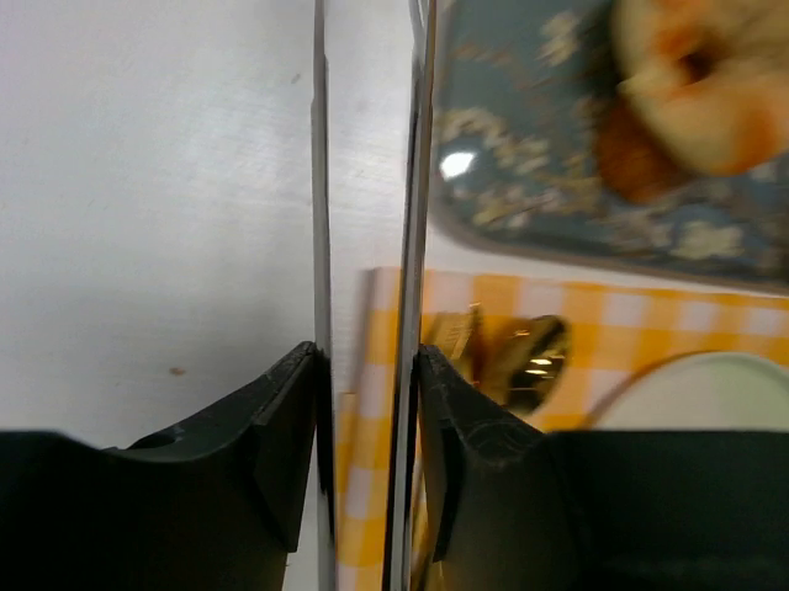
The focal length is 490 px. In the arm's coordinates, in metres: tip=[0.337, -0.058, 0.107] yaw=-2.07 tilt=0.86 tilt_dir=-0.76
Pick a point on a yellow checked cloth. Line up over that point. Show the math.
Yellow checked cloth: pixel (629, 329)
Where the gripper would land: (322, 322)
Error right in the picture: about 0.169 m
Error up in the picture: about -0.007 m
Picture right, in the arm's axes = (cos(yaw), sin(yaw)) = (cos(-2.07), sin(-2.07)) = (-0.479, -0.878)
Picture up, in the arm's axes = (-sin(yaw), cos(yaw)) = (0.878, -0.479)
Move = error right * picture right + error up * picture up = 0.169 * (-0.479, -0.878) + (-0.007) * (0.878, -0.479) = (-0.087, -0.145) m
Target = tip + move = (0.337, -0.058) + (-0.087, -0.145) = (0.250, -0.203) m
Length of the move = sqrt((-0.087)^2 + (-0.145)^2) = 0.169 m
Lined up before moving (within 0.02 m)? 0.169 >= 0.02, so no
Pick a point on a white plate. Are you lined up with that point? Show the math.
White plate: pixel (705, 390)
Where the gripper would land: (322, 322)
Error right in the picture: about 0.227 m
Error up in the picture: about -0.046 m
Picture right, in the arm's axes = (cos(yaw), sin(yaw)) = (cos(-2.07), sin(-2.07)) = (-0.479, -0.878)
Picture up, in the arm's axes = (-sin(yaw), cos(yaw)) = (0.878, -0.479)
Move = error right * picture right + error up * picture up = 0.227 * (-0.479, -0.878) + (-0.046) * (0.878, -0.479) = (-0.149, -0.177) m
Target = tip + move = (0.337, -0.058) + (-0.149, -0.177) = (0.188, -0.235) m
Length of the move = sqrt((-0.149)^2 + (-0.177)^2) = 0.231 m
Lined up (within 0.02 m)? 0.231 >= 0.02, so no
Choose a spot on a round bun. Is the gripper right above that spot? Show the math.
Round bun: pixel (703, 62)
Where the gripper would land: (322, 322)
Error right in the picture: about 0.175 m
Error up in the picture: about 0.125 m
Picture right, in the arm's axes = (cos(yaw), sin(yaw)) = (cos(-2.07), sin(-2.07)) = (-0.479, -0.878)
Picture up, in the arm's axes = (-sin(yaw), cos(yaw)) = (0.878, -0.479)
Move = error right * picture right + error up * picture up = 0.175 * (-0.479, -0.878) + 0.125 * (0.878, -0.479) = (0.026, -0.214) m
Target = tip + move = (0.337, -0.058) + (0.026, -0.214) = (0.363, -0.272) m
Length of the move = sqrt(0.026^2 + (-0.214)^2) = 0.216 m
Lined up (within 0.02 m)? 0.216 >= 0.02, so no
